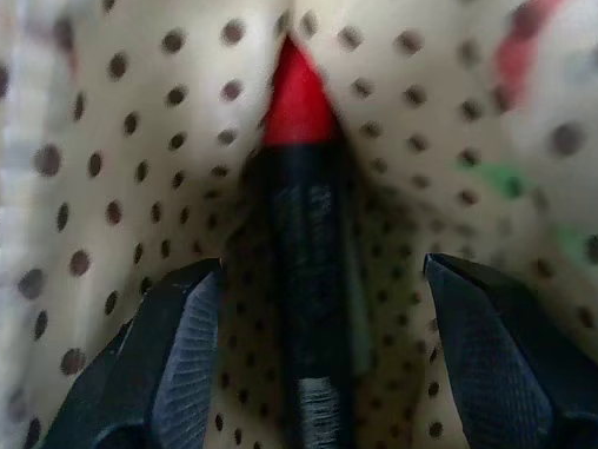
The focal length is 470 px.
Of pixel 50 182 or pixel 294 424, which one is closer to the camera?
pixel 50 182

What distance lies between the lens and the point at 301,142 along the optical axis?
104 millimetres

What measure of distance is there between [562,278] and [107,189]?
0.236 ft

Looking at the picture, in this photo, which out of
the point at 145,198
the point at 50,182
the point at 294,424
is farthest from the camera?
the point at 294,424

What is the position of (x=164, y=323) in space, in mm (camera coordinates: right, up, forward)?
(-20, -15, 71)

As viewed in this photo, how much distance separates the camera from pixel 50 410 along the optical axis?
0.213ft

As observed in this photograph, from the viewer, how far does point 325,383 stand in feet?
0.381

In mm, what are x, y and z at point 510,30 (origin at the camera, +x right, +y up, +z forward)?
(28, 26, 62)

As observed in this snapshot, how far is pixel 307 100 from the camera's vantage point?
0.101 meters

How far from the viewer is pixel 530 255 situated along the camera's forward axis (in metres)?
0.079

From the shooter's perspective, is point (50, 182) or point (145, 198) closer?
point (50, 182)

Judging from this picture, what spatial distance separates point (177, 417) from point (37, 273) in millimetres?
28

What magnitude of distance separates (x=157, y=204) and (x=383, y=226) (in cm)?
6.6

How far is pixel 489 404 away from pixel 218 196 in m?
0.071

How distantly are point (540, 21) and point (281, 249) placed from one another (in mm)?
72

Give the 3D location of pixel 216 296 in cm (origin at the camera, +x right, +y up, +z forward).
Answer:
(-1.7, -1.4, 9.3)

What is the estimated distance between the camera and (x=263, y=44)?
87mm

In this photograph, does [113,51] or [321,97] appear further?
[321,97]

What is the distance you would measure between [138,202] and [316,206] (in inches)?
1.64

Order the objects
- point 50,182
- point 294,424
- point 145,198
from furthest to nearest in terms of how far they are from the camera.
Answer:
point 294,424
point 145,198
point 50,182

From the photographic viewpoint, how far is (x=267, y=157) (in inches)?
4.25

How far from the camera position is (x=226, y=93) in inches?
3.47

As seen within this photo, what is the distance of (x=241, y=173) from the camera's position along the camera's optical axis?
0.363 feet
